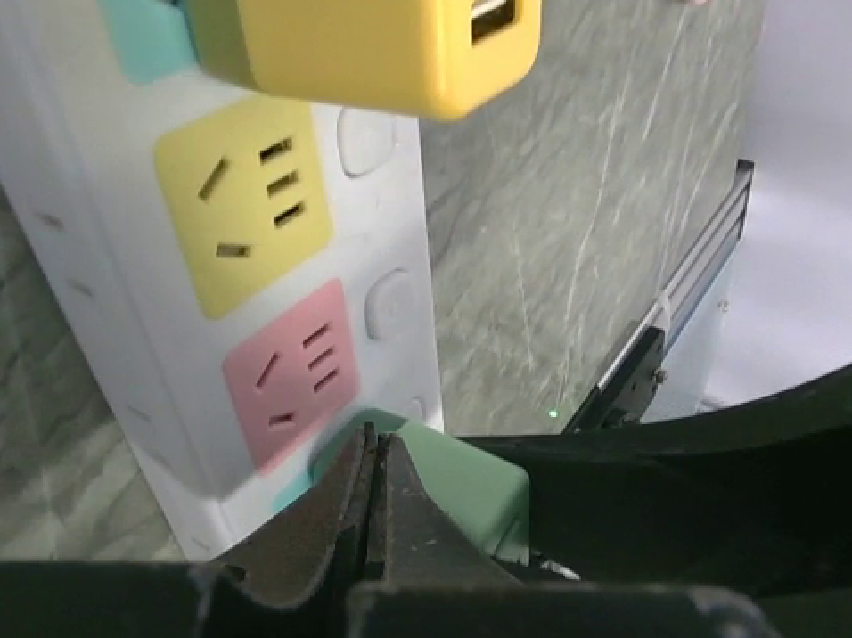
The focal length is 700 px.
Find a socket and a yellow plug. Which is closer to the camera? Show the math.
Socket: pixel (237, 171), depth ≈ 11.7 cm
Yellow plug: pixel (403, 22), depth ≈ 7.9 cm
Depths: 7.9 < 11.7
Closer to the camera: yellow plug
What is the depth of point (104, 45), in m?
0.094
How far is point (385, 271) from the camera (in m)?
0.160
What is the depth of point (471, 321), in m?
0.268
